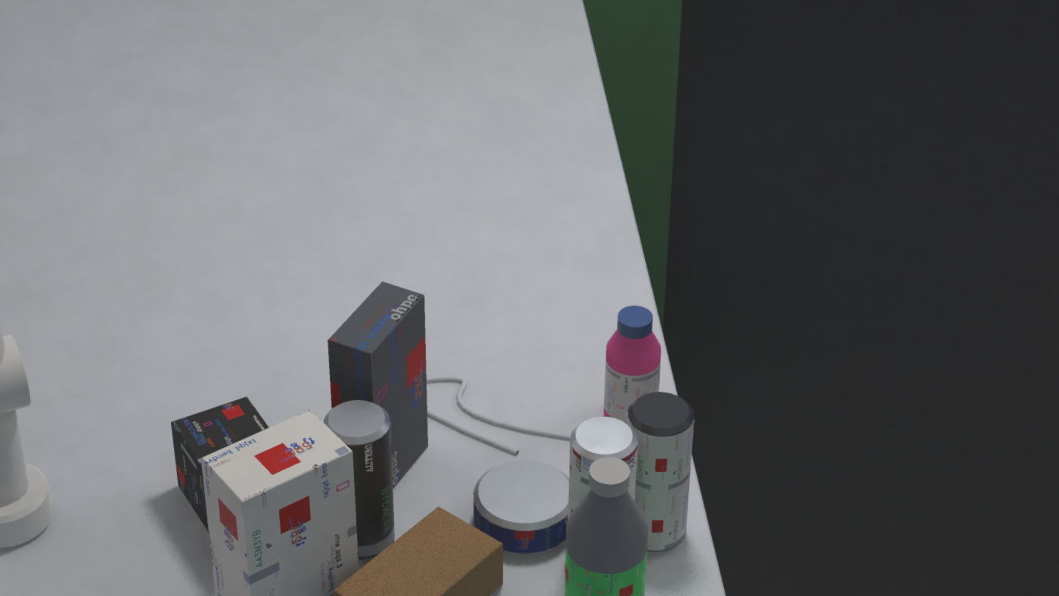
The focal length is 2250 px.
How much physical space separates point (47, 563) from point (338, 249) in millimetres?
483

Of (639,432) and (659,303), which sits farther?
(659,303)

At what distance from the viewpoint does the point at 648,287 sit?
7.017ft

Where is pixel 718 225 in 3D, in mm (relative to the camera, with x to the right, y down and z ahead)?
(306, -118, 3646)

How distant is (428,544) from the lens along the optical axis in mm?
1791

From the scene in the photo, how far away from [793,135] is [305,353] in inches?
76.71

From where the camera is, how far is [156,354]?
80.77 inches

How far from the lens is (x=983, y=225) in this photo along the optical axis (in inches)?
143.82

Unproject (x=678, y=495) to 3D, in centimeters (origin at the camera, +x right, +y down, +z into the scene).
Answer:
(12.0, 16.0, 181.7)

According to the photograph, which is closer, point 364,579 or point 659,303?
point 364,579

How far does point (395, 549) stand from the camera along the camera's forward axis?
1.786 meters

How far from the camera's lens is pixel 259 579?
5.636ft

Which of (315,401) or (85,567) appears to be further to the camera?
(315,401)

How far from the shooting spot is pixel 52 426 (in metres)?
1.971

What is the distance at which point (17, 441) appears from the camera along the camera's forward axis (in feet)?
5.967

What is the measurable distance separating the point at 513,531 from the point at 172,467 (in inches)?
12.34

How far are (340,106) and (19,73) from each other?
14.04 inches

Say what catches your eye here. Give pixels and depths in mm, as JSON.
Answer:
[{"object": "can", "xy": [663, 465], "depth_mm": 1790}]
